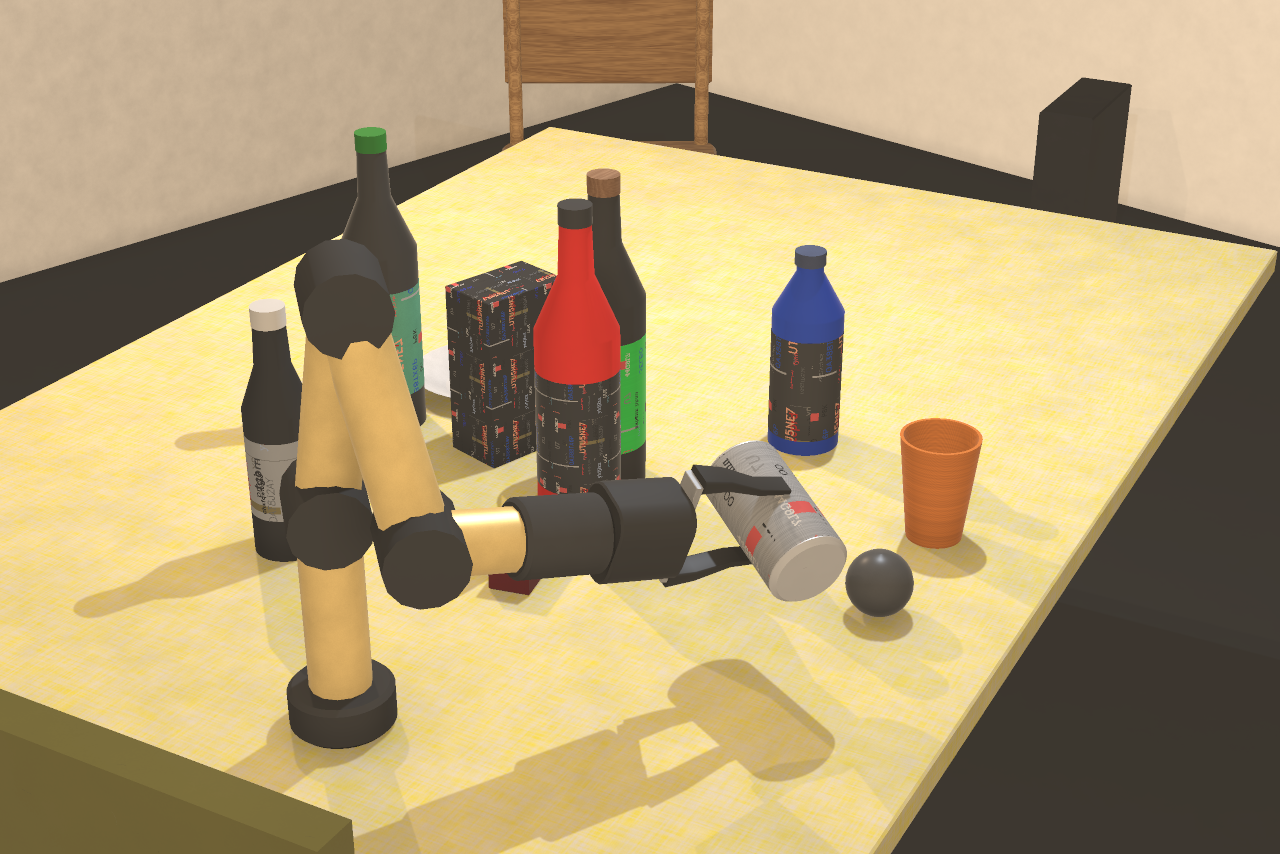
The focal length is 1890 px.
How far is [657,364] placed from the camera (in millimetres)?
2031

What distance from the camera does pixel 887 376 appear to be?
2004 millimetres

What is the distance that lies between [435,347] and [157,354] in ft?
0.987

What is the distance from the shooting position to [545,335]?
1627mm

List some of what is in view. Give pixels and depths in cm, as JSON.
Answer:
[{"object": "cup", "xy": [938, 479], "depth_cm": 164.0}, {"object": "ball", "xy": [879, 582], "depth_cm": 154.4}]

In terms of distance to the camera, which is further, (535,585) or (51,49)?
(51,49)

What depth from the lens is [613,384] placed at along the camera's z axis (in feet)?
5.421

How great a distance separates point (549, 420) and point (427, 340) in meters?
0.466

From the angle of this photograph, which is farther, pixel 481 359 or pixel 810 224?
pixel 810 224

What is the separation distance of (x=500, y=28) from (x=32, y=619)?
12.983 feet

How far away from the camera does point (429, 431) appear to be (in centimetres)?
188.7

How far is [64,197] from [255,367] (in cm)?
311.2

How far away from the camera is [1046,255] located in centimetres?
232.0

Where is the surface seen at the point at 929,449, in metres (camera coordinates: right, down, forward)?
(0.260, 0.020, 1.696)

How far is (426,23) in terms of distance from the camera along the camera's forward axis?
5.117 m

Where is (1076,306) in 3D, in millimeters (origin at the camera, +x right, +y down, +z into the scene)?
(503, -139, 2176)

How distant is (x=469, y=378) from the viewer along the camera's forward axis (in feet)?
5.896

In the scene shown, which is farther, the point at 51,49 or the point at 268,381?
the point at 51,49
